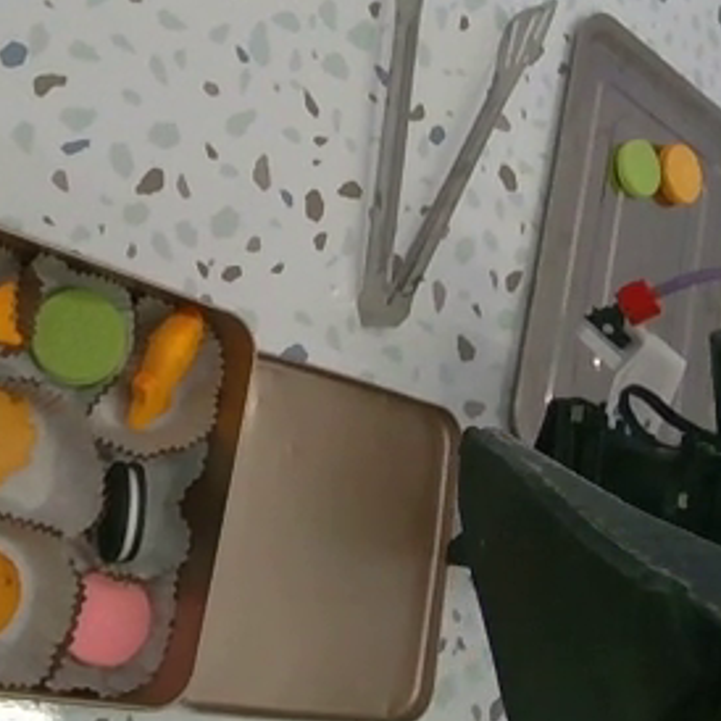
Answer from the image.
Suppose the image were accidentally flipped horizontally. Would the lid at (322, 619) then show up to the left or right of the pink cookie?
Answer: left
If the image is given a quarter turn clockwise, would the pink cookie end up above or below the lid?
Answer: above
